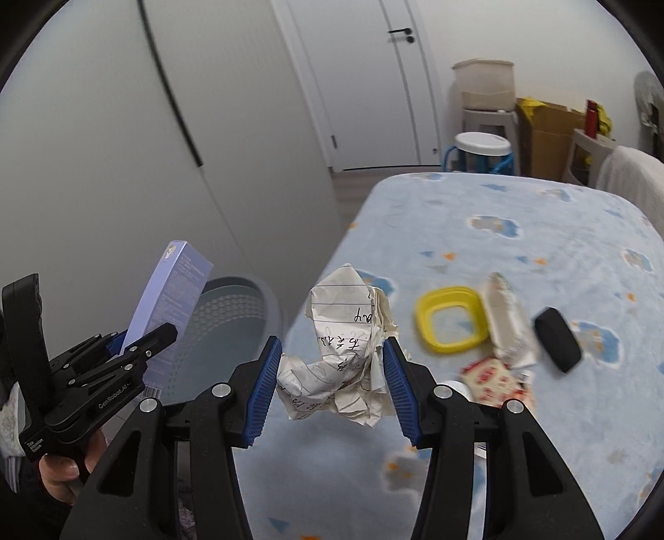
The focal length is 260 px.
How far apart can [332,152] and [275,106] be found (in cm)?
130.8

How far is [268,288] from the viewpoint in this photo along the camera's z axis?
328 millimetres

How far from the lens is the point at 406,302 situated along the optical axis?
0.278 metres

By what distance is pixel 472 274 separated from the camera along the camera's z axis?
27.7cm

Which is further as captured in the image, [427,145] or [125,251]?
[427,145]

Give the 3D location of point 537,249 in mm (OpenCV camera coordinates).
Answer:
(284, -40, 268)

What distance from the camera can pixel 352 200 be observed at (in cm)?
152.0

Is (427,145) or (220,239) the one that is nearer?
(220,239)

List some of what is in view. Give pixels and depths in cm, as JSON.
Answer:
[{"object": "red-printed wrapper", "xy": [492, 380], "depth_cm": 16.0}]

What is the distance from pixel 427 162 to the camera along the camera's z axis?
1609 mm

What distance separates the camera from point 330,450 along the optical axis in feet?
0.589

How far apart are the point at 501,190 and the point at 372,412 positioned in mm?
482

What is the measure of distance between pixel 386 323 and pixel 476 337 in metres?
0.142

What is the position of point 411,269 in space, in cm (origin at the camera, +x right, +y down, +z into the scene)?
(10.0, -1.2, 31.2)

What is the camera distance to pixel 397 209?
1.410 feet

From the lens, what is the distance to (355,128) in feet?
5.360

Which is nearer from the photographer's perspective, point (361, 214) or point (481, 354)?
point (481, 354)

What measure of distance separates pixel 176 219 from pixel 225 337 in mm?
265
